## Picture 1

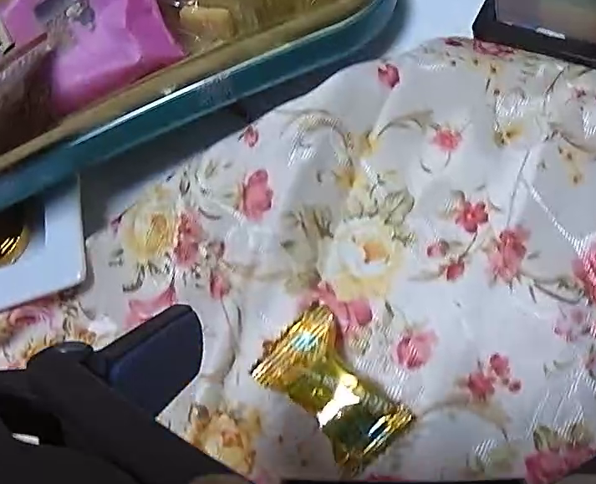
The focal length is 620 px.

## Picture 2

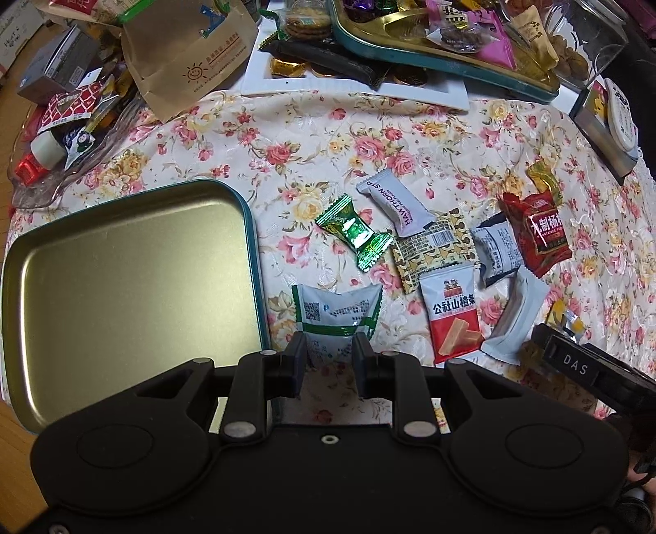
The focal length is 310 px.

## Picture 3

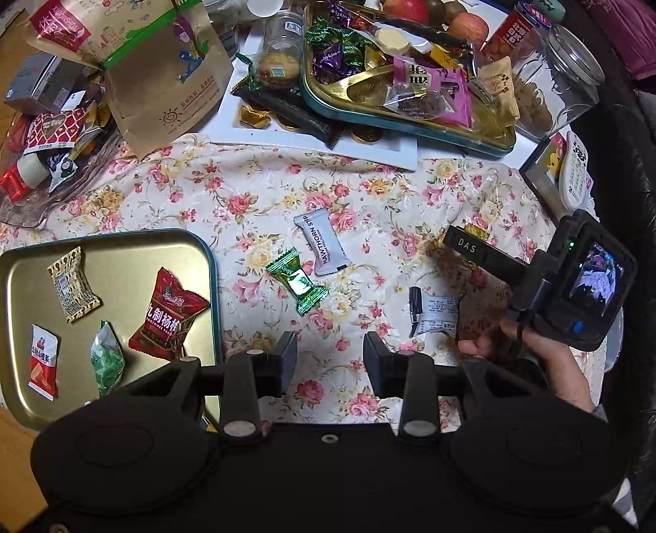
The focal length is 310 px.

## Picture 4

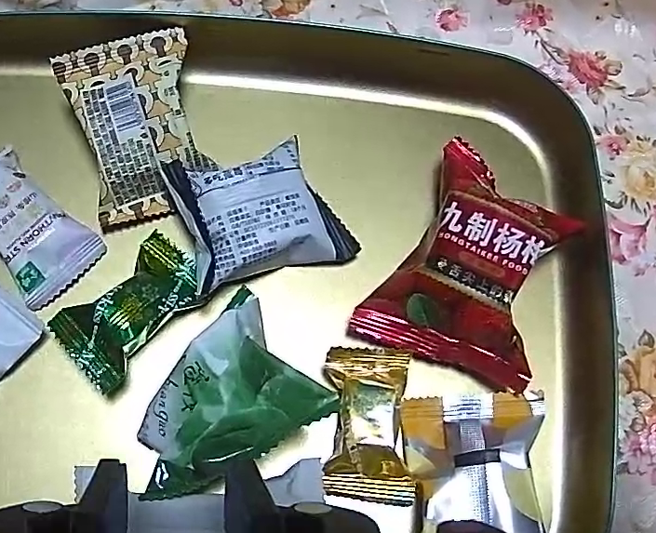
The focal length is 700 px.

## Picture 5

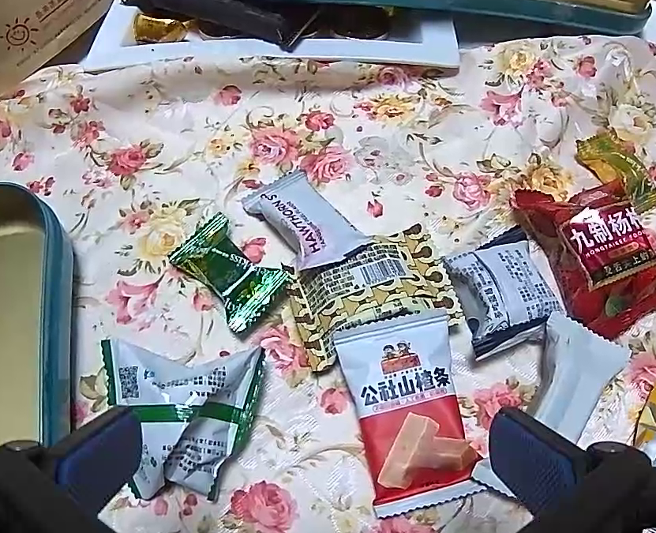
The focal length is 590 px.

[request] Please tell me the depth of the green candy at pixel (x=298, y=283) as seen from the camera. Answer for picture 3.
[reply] 10.8 inches
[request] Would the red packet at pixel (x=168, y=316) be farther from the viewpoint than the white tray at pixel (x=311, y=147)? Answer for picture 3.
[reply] no
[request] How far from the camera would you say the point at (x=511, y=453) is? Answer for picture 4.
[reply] 8.7 inches
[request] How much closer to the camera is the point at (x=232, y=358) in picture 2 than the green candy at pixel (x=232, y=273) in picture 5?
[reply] 1.4 inches
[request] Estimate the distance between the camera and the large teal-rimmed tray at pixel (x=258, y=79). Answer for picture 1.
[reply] 9.3 inches
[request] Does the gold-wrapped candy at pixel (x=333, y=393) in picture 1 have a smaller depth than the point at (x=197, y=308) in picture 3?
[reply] yes
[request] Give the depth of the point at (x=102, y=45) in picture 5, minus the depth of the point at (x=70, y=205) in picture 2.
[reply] 4.6 inches
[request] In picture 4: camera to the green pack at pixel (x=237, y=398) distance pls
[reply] 8.1 inches
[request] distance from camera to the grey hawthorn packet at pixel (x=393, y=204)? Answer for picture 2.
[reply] 8.8 inches
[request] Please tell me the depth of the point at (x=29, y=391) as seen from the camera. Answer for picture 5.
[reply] 9.2 inches
